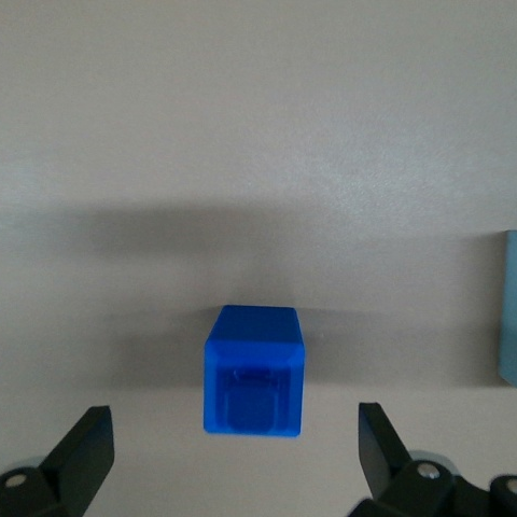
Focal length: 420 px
Relative to the gripper, where exactly is the small bright blue block at (252,372): left/right, above/below, ahead/behind (centimeters)? Answer in a sentence. Reaching the small bright blue block at (252,372) means the fingers travel 0.4 cm to the right, 0.2 cm up and 2.4 cm forward.
